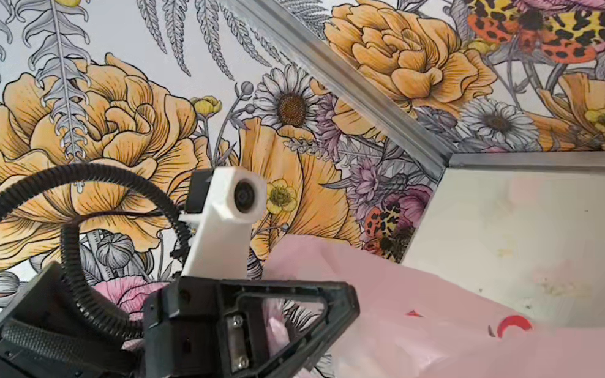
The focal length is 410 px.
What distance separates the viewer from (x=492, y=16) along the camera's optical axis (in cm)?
44.7

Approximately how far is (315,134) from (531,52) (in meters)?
0.375

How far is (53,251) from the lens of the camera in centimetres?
61.3

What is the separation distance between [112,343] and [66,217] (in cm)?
42.7

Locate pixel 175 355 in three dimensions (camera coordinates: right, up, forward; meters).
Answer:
(-0.064, -0.080, 0.210)

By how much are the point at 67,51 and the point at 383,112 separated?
1.656ft

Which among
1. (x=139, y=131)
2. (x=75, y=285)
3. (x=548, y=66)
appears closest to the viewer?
(x=75, y=285)

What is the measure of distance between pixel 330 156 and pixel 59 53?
17.11 inches

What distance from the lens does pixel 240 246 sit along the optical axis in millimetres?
275

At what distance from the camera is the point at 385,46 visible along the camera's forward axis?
61.8 centimetres

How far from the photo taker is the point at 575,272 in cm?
46.9

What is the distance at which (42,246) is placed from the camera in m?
0.609

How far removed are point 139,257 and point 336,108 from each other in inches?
16.08

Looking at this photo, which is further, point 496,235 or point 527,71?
point 496,235

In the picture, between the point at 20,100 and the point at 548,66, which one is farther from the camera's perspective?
the point at 20,100

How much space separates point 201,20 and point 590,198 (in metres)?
0.605

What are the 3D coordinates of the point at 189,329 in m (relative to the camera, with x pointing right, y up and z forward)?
(-0.060, -0.071, 0.220)

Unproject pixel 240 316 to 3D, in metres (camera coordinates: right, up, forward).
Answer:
(-0.034, -0.068, 0.229)

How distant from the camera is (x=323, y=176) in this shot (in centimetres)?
75.9

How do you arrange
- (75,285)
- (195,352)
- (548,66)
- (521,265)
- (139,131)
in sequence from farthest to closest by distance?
(139,131) → (521,265) → (548,66) → (75,285) → (195,352)

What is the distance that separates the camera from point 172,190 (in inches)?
26.22

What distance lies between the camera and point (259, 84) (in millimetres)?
708
